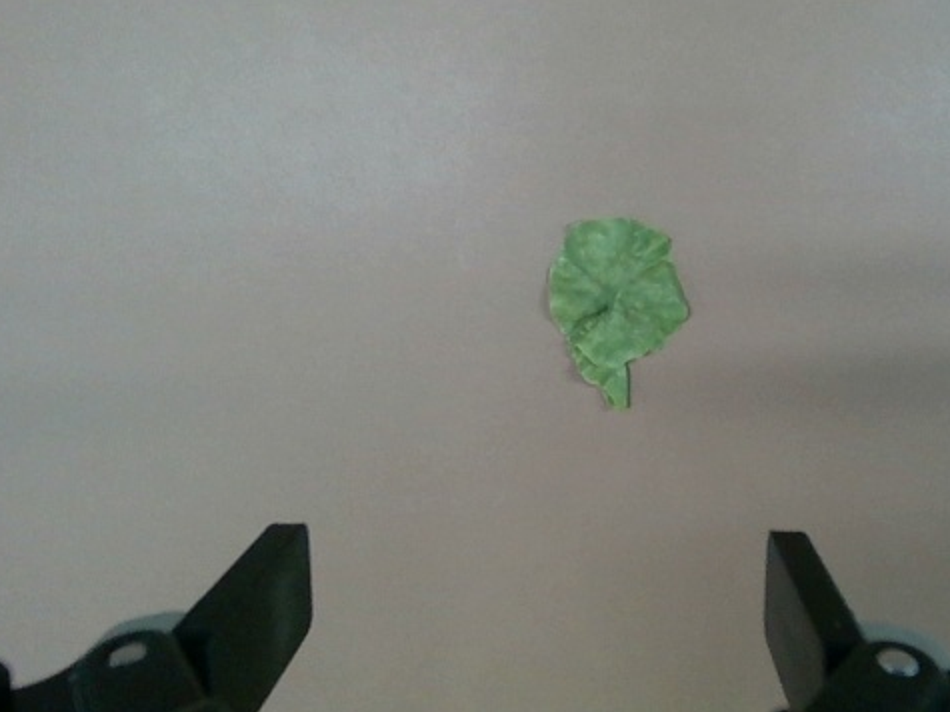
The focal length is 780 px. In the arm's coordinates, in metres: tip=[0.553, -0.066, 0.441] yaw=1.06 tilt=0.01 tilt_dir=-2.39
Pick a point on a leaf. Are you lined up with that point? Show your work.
Leaf: pixel (615, 289)
Going straight down, the gripper lands at: (582, 309)
Gap right in the picture ≈ 0.026 m
Gap up in the picture ≈ 0.016 m
Picture right, in the arm's axes = (cos(yaw), sin(yaw)) = (cos(1.06), sin(1.06)) = (0.489, 0.872)
Picture up, in the arm's axes = (-sin(yaw), cos(yaw)) = (-0.872, 0.489)
Move = gap right × picture right + gap up × picture up = 0.026 × (0.489, 0.872) + 0.016 × (-0.872, 0.489) = (-0.001, 0.030) m
Target = tip + move = (0.553, -0.066) + (-0.001, 0.030) = (0.552, -0.036) m
Distance to move = √((-0.001)² + 0.030²) = 0.030 m
Lined up (within 0.02 m)? 0.030 ≥ 0.02, so no
